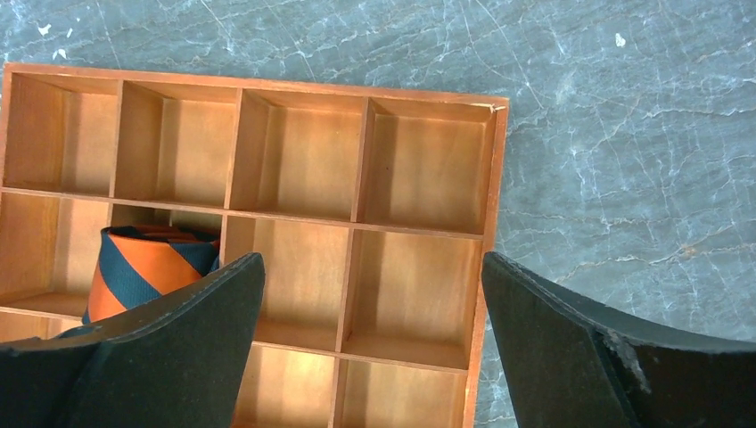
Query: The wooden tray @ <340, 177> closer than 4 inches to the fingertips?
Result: no
